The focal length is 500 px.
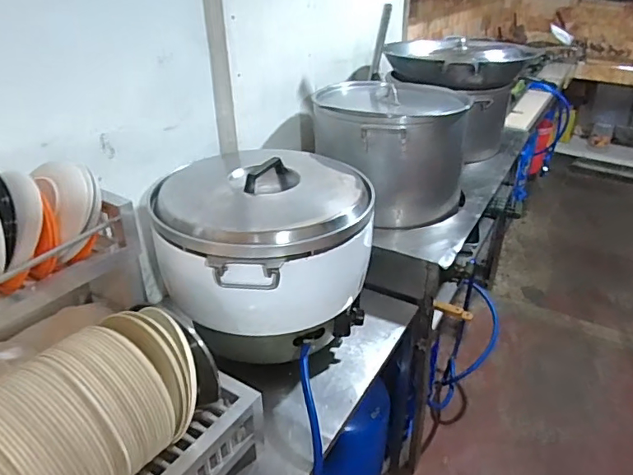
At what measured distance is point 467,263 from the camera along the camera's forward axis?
1733 millimetres

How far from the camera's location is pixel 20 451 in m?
0.625

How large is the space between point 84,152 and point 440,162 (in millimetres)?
988

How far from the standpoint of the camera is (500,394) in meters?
1.977

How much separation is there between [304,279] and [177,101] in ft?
1.874

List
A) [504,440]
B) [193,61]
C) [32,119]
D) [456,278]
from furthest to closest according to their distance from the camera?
[504,440], [456,278], [193,61], [32,119]

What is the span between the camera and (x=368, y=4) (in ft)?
6.663

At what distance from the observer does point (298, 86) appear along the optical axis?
5.477 ft

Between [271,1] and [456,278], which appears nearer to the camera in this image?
[271,1]

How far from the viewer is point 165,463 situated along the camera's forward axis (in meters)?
0.801

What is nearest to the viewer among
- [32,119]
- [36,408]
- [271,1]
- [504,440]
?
[36,408]

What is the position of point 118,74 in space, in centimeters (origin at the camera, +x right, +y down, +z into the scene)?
(-42.4, -35.1, 110.3)

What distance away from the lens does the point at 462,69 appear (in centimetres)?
179.6

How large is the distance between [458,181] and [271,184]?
70.6 centimetres

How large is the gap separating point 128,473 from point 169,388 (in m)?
0.127

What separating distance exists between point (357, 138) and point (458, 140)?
36.0cm

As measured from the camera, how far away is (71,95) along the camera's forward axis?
102.9 cm

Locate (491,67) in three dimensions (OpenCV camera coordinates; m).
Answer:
(0.637, -0.618, 1.763)

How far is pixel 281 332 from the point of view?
1074 millimetres

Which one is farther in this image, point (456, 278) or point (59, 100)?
point (456, 278)

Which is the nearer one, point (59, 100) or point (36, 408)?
point (36, 408)

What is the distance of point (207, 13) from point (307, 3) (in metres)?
0.458

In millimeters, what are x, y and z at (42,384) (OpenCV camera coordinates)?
(-364, 195, 692)
